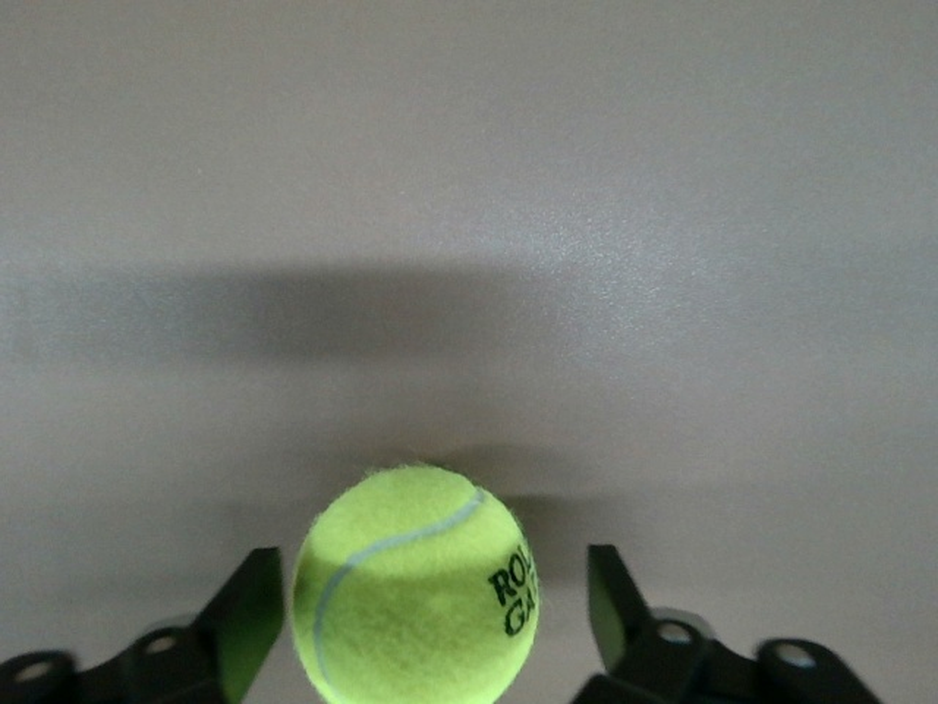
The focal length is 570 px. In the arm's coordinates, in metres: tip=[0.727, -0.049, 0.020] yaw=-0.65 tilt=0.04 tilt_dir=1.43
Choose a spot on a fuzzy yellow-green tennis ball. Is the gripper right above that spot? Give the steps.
Fuzzy yellow-green tennis ball: pixel (416, 584)
Going straight down, the gripper lands at: (434, 560)
Error right in the image ~ -0.003 m
Error up in the image ~ 0.007 m (measured parallel to the ground, though from here the point appears below the landing spot)
Image right, in the arm's axes = (cos(yaw), sin(yaw)) = (cos(-0.65), sin(-0.65)) = (0.796, -0.605)
Image up, in the arm's axes = (-sin(yaw), cos(yaw)) = (0.605, 0.796)
Move = error right * image right + error up * image up = -0.003 * (0.796, -0.605) + 0.007 * (0.605, 0.796) = (0.002, 0.007) m
Goal = tip + move = (0.727, -0.049) + (0.002, 0.007) = (0.729, -0.042) m
Length of the move = sqrt(0.002**2 + 0.007**2) = 0.007 m
Lined up (within 0.02 m)? 0.007 < 0.02, so yes
